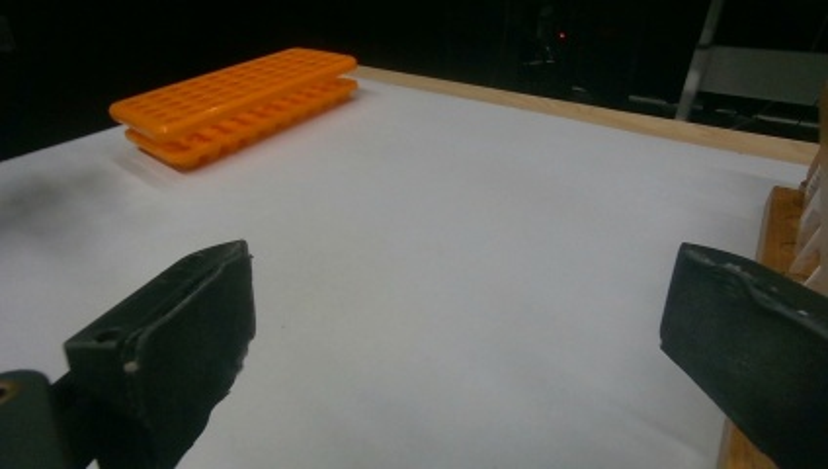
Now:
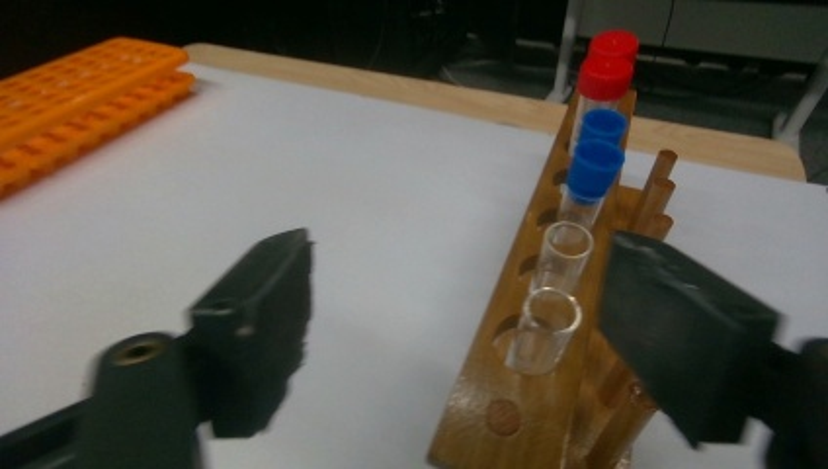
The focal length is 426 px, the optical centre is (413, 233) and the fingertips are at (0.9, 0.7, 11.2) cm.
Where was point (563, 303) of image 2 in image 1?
out of view
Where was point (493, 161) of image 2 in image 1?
[682, 174]
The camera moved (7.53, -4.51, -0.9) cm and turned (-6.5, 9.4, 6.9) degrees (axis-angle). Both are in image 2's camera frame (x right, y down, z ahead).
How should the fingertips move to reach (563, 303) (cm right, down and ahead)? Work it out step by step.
In image 1: out of view, so can't triangulate
Estimated depth: about 12.5 cm
Right of the camera = (x - centre x) * depth / focal length = (563 - 413) * 12.5 / 426 = 4.4 cm
Down from the camera = (y - centre y) * depth / focal length = (303 - 233) * 12.5 / 426 = 2.1 cm
From the fingertips = (right, down, depth) - fingertips = (4.4, 2.1, 12.5) - (0.9, 0.7, 11.2) = (3.5, 1.4, 1.3) cm
If I closed now, would that point be between the fingertips? maybe
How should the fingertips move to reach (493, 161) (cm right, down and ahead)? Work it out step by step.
In image 1: (682, 174)
Lens distortion: small
With the camera's turn undone = (682, 174) rotated by (6.5, -9.4, -6.9) degrees = (587, 104)
Shift in x = 587 - 493 = 94 px
Pixels from centre = 587 - 413 = 174 px
Depth = (focal length * move right - pixels from centre * move ahead) / shift = (426 * 7.53 - 174 * (-0.9)) / 94 = (3207.78 - (-156.6)) / 94 = 3364.38 / 94 = 35.8 cm
Right of the camera = (x - centre x) * depth / focal length = (493 - 413) * 35.8 / 426 = 6.7 cm
Down from the camera = (y - centre y) * depth / focal length = (161 - 233) * 35.8 / 426 = -6.1 cm
From the fingertips = (right, down, depth) - fingertips = (6.7, -6.1, 35.8) - (0.9, 0.7, 11.2) = (5.8, -6.8, 24.6) cm
If I closed now, would that point be between the fingertips? no
